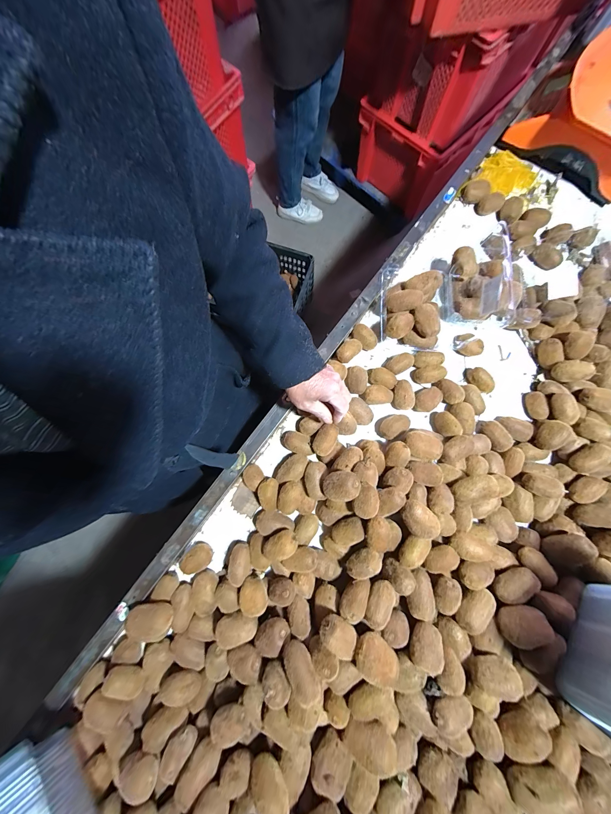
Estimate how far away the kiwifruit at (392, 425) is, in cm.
52.7
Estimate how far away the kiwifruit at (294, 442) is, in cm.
51.8
